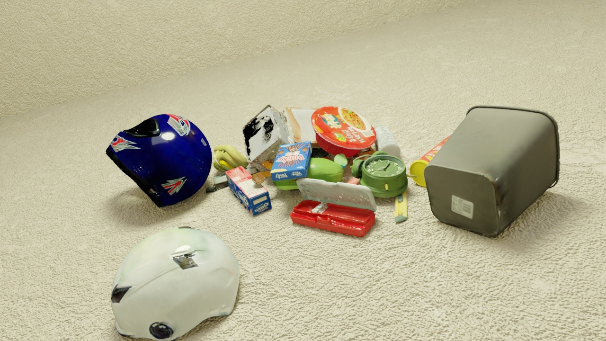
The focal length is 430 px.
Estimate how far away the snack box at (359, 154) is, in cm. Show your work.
Edge pixels: (348, 161), (375, 148)
Real size: about 8.8 cm
Size in the image = sqrt((375 - 348)^2 + (161 - 148)^2) = 30 px
Depth = focal length * real size / size in the image = 430 * 8.8 / 30 = 126.1 cm
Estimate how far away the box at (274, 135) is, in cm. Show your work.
Edge pixels: (247, 160), (295, 118)
Real size: about 19.1 cm
Size in the image = sqrt((295 - 247)^2 + (160 - 118)^2) = 64 px
Depth = focal length * real size / size in the image = 430 * 19.1 / 64 = 128.3 cm
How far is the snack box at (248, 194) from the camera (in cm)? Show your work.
Edge pixels: (231, 169), (266, 211)
Real size: about 14.7 cm
Size in the image = sqrt((266 - 231)^2 + (211 - 169)^2) = 55 px
Depth = focal length * real size / size in the image = 430 * 14.7 / 55 = 114.9 cm
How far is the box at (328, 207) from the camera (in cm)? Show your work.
Edge pixels: (295, 206), (375, 222)
Real size: about 18.6 cm
Size in the image = sqrt((375 - 295)^2 + (222 - 206)^2) = 82 px
Depth = focal length * real size / size in the image = 430 * 18.6 / 82 = 97.5 cm
